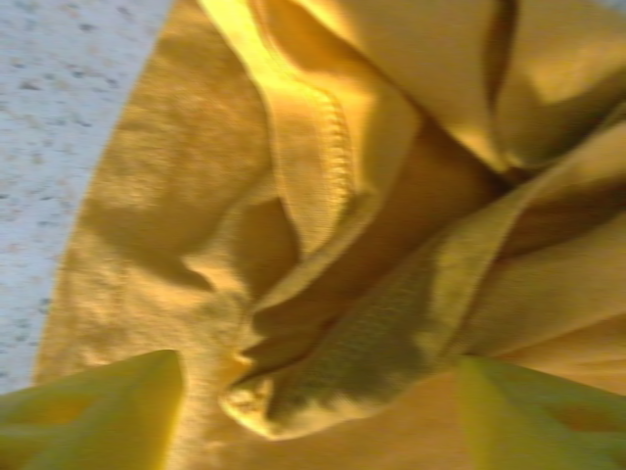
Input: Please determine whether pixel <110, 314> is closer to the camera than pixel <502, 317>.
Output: No
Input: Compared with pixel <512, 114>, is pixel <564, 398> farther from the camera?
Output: No
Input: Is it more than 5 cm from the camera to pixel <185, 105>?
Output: Yes
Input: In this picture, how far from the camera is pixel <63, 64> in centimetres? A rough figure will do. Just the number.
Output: 12
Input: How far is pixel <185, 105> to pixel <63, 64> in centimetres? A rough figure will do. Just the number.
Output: 4
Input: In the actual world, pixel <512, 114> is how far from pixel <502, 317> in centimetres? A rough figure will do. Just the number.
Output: 5
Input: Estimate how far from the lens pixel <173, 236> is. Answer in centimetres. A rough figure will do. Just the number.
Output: 12
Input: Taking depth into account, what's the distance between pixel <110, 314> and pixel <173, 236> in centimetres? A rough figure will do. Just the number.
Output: 3
